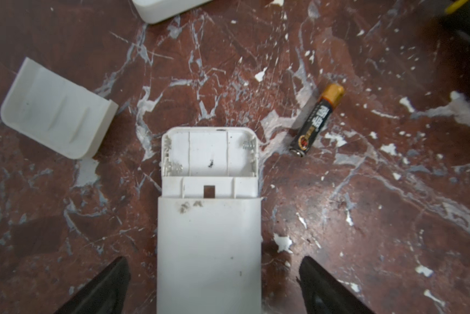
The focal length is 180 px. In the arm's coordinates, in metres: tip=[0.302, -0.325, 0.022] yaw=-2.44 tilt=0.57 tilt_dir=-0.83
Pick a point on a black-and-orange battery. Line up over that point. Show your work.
Black-and-orange battery: pixel (332, 94)
Spot straight below the gripper: (212, 269)
Error right in the image ≈ 0.068 m
Error up in the image ≈ 0.087 m
Image right, in the arm's axes = (cos(yaw), sin(yaw)) = (cos(-2.44), sin(-2.44)) = (-0.764, -0.645)
Image up, in the arm's axes = (-sin(yaw), cos(yaw)) = (0.645, -0.764)
Move = error right × image right + error up × image up = 0.068 × (-0.764, -0.645) + 0.087 × (0.645, -0.764) = (0.004, -0.110) m
Goal = tip + move = (0.302, -0.325) + (0.004, -0.110) = (0.306, -0.435) m
Distance to move = √(0.004² + (-0.110)²) = 0.110 m
Lined up to begin with (within 0.02 m)? 0.110 ≥ 0.02, so no
